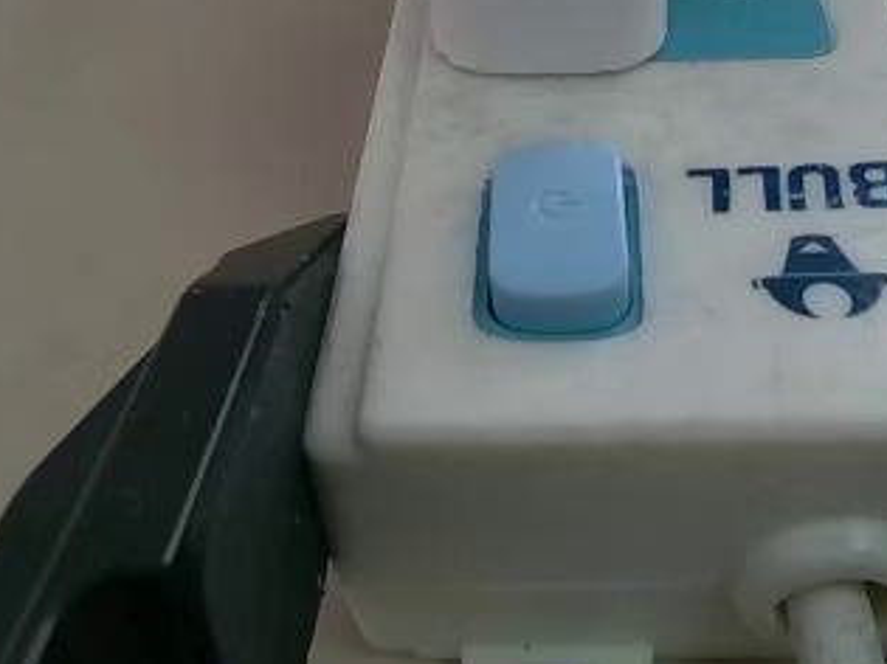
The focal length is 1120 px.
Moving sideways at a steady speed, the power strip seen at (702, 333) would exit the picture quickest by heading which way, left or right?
Right

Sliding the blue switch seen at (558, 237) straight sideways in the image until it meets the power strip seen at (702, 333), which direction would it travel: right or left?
Right

